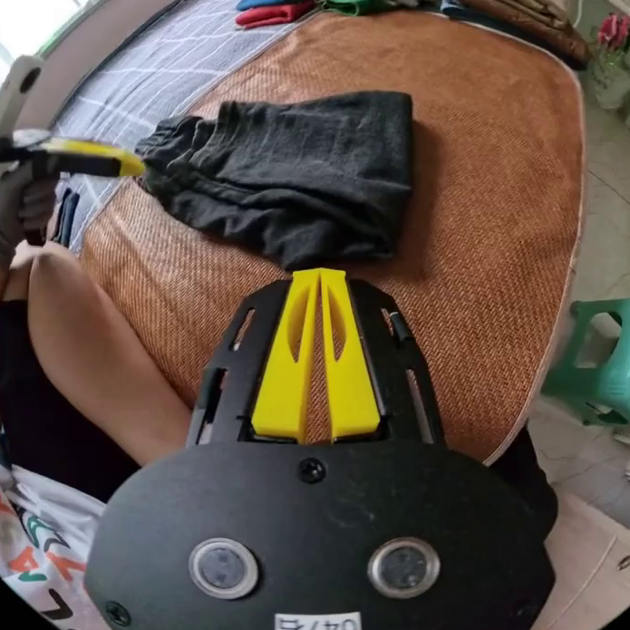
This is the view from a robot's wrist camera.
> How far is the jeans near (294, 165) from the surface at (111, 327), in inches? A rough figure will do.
~13 inches.
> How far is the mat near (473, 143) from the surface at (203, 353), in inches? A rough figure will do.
~18 inches.
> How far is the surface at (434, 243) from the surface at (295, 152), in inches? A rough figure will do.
~8 inches.
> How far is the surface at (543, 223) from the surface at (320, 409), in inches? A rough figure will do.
~13 inches.
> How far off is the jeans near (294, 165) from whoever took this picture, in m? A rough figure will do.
~0.27 meters.
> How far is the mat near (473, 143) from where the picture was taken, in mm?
~256 millimeters.
